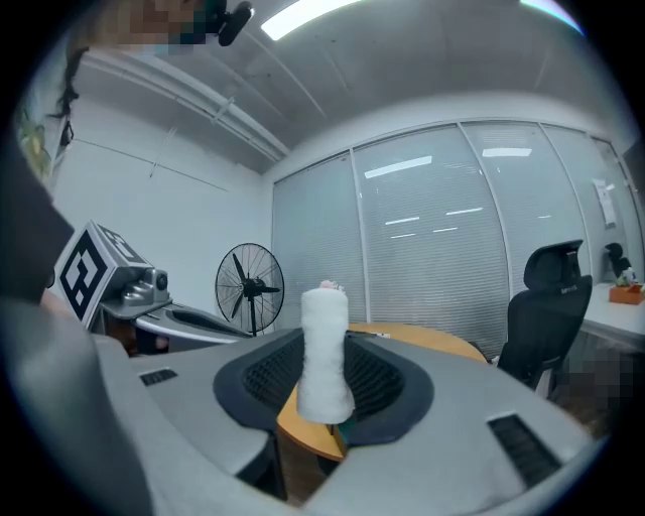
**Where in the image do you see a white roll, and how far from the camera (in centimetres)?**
x=325, y=348, 10.0 cm

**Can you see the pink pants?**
no

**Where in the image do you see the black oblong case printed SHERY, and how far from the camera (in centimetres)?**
black oblong case printed SHERY not found

